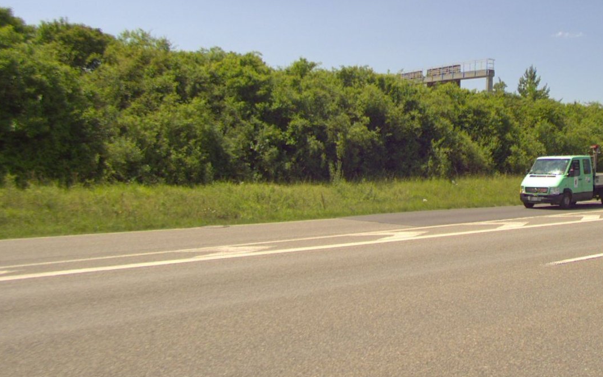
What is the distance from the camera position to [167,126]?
71.7 feet

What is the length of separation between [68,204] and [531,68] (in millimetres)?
39504

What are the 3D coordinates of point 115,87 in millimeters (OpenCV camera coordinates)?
(-7194, -3843, 23452)

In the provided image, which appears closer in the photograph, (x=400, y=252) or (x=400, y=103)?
(x=400, y=252)

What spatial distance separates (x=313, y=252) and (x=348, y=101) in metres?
18.7

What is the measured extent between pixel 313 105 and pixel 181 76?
5.75m

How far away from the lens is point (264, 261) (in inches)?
365

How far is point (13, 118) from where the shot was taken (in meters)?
19.4

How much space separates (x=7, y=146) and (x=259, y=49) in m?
12.5

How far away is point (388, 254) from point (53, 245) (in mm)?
6365

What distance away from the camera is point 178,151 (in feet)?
71.2

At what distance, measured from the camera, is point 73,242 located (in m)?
11.9

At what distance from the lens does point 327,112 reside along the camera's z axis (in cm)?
2575

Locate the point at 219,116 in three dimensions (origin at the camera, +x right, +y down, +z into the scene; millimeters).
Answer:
(-3447, -3002, 25029)

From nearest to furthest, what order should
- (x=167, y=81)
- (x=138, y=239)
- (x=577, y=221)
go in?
(x=138, y=239)
(x=577, y=221)
(x=167, y=81)

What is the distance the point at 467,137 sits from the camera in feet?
99.5

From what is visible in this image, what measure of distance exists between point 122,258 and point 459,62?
50.1m

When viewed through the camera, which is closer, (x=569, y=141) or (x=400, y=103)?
(x=400, y=103)

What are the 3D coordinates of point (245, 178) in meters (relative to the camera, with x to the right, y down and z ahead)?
(-2.18, -0.41, 23.57)

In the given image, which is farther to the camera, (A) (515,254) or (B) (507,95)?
(B) (507,95)

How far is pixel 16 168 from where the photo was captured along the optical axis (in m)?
19.7

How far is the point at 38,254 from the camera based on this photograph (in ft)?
34.4

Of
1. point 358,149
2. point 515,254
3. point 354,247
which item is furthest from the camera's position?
point 358,149
